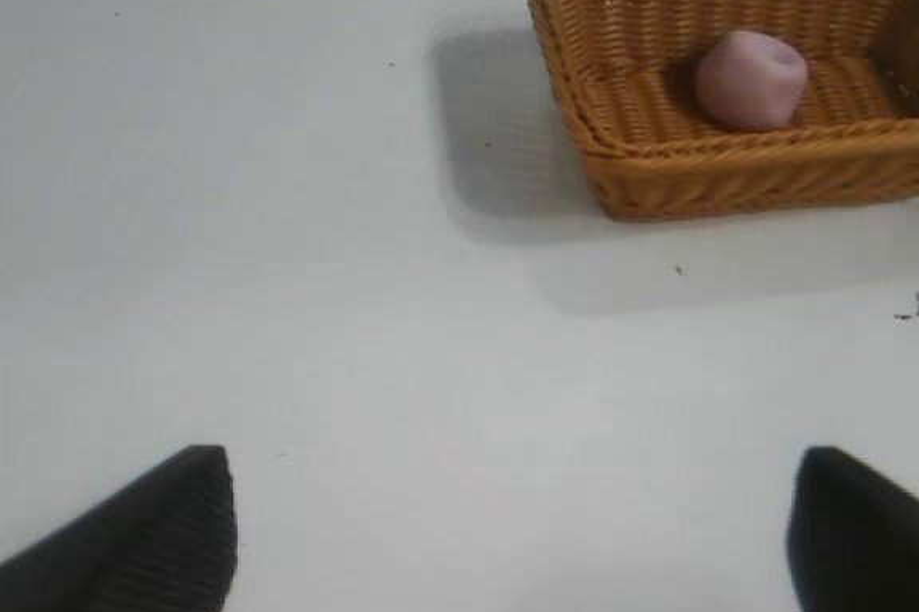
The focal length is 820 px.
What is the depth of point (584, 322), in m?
0.401
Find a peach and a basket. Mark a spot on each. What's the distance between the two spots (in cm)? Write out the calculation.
Peach: at (750, 78), depth ≈ 45.0 cm
Basket: at (768, 149), depth ≈ 36.6 cm
Gap in the image plane ≈ 5.8 cm
Depth gap = 45.0 − 36.6 = 8.4 cm
Total distance = √(gap in the image plane² + depth gap²) = √(5.8² + 8.4²) = 10.2 cm
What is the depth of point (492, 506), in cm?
34.6
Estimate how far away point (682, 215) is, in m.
0.435
